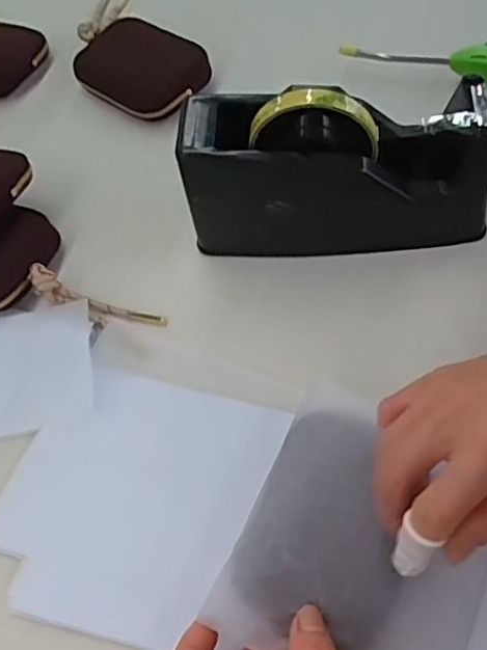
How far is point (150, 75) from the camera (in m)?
0.51
